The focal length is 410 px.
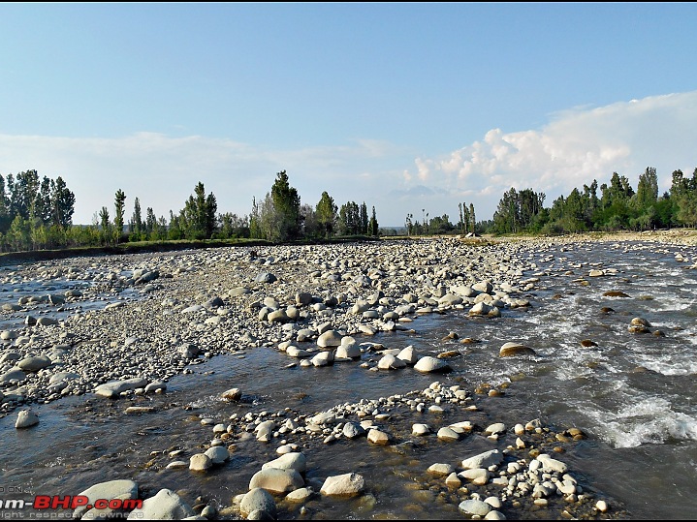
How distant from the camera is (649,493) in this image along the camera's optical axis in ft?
14.9

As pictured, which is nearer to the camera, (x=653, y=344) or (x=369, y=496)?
(x=369, y=496)

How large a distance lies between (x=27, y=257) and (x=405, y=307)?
153 feet

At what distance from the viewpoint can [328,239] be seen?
2727 inches

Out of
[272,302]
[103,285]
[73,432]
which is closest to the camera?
[73,432]

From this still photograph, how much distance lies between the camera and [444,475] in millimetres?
5006

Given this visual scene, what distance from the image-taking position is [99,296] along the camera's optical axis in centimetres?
1847

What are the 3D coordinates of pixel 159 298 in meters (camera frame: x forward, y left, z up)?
(16.76, 7.69, -1.54)

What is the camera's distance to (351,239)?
237 ft

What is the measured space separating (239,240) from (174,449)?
58.4 m

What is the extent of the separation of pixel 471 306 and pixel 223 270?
14467 mm

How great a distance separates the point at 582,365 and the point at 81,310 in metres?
16.5

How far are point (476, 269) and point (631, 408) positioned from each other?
17.6m

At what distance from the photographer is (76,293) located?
61.5 ft

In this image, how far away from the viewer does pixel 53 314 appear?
1513 centimetres

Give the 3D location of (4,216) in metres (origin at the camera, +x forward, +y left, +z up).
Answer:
(64.38, 53.77, 6.95)

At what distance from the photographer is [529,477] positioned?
4.81m

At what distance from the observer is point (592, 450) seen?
5.42 metres

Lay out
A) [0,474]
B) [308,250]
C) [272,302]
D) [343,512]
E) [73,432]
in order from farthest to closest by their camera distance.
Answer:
[308,250] → [272,302] → [73,432] → [0,474] → [343,512]

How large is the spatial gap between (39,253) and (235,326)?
148 ft

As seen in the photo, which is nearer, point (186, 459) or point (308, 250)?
point (186, 459)

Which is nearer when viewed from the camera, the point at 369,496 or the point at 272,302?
the point at 369,496

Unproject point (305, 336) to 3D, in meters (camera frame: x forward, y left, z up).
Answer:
(11.19, 1.16, -2.06)
